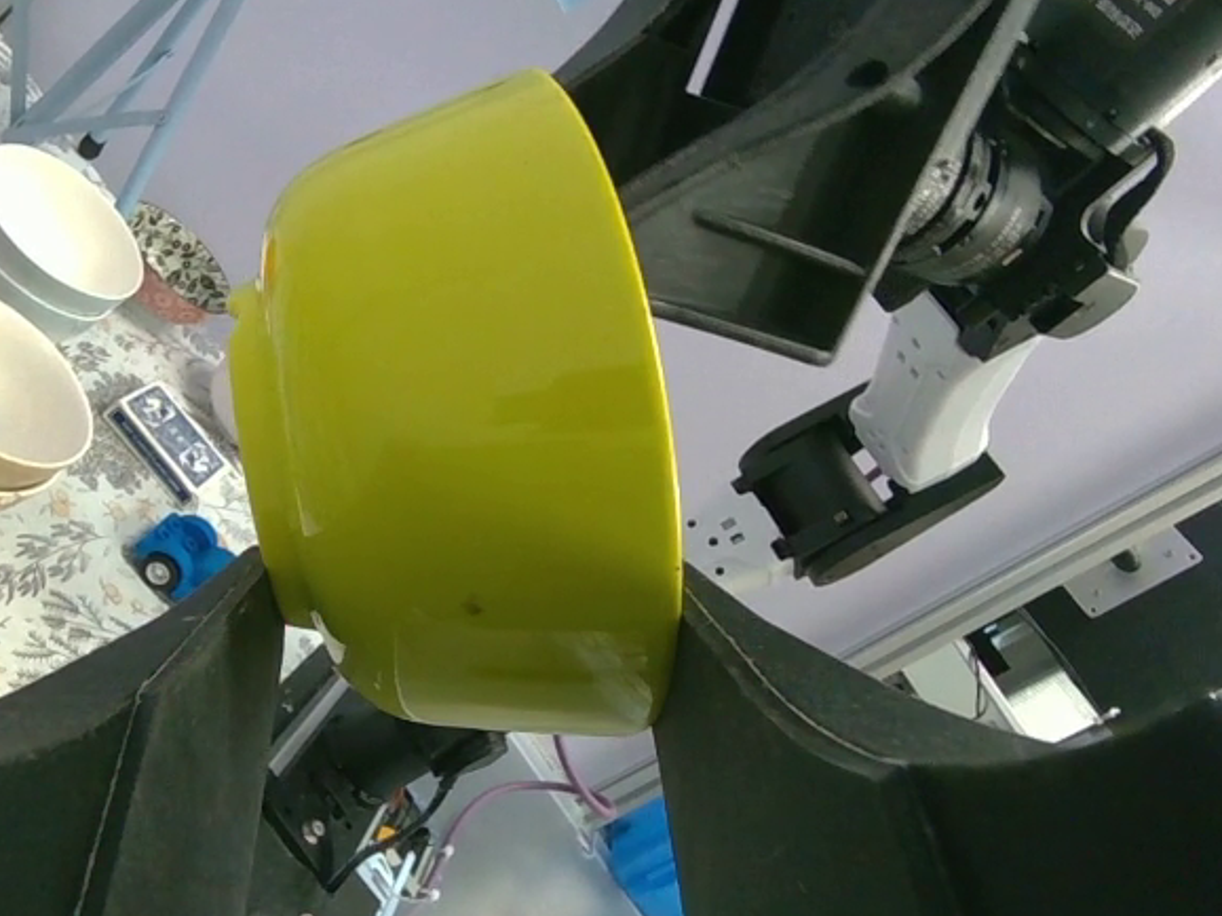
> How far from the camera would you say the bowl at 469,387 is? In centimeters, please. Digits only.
10.9
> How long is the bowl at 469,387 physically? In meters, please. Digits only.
0.088
